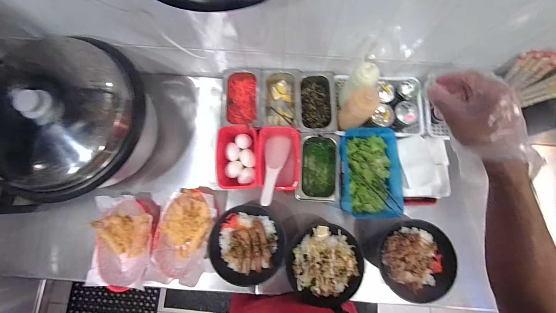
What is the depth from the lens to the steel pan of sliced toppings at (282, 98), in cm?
65.9
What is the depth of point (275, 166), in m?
0.579
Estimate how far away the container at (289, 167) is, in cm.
61.8
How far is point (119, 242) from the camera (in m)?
0.572
